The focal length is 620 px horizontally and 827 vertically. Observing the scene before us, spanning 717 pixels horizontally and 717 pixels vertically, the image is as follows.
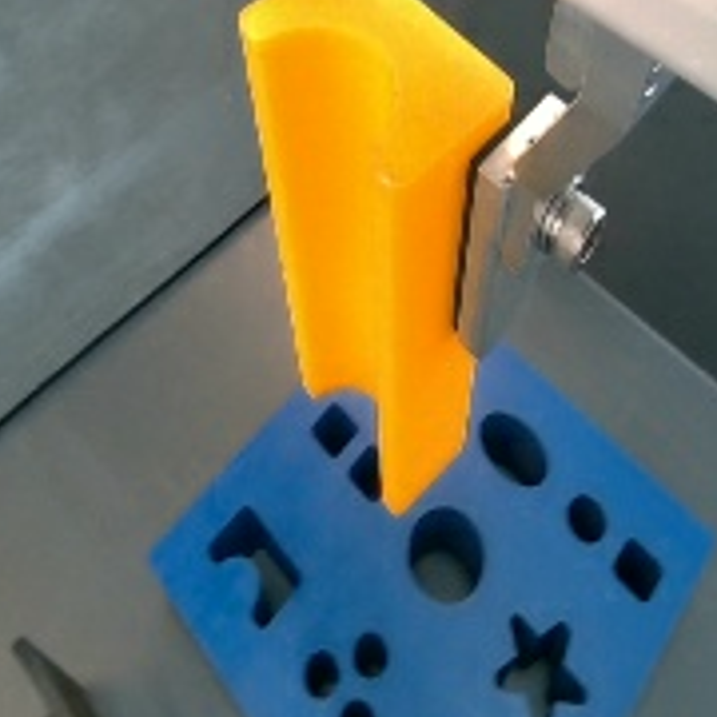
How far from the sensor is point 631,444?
1.394 feet

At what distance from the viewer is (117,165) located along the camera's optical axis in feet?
1.588

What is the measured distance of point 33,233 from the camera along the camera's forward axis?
458 mm

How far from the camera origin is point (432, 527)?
37.1 cm

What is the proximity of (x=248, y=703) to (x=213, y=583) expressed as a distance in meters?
0.053

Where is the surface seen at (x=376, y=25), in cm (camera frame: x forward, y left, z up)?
(11.9, -0.4, 4.8)

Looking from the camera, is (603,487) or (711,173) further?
(711,173)

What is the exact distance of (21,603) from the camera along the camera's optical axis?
39.6 centimetres

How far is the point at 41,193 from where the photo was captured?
0.461 m

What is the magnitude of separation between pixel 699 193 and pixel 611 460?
0.157 metres

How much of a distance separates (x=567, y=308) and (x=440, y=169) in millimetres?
398

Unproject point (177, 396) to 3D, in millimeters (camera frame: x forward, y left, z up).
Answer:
(458, 133, -21)

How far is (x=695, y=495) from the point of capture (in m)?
0.406

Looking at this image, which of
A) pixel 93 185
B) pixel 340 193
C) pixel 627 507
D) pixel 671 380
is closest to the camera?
pixel 340 193

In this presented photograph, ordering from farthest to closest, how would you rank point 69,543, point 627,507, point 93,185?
point 93,185 > point 69,543 > point 627,507

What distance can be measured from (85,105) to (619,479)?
0.428 meters

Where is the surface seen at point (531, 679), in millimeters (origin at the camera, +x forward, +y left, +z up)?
(354, -99, -138)

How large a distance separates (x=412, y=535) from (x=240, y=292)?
221 mm

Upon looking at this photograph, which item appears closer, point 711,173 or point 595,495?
point 595,495

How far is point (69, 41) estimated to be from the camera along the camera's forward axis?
0.471 m

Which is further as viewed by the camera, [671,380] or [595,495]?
[671,380]

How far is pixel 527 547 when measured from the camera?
1.135 ft

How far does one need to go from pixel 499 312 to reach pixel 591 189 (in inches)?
14.99
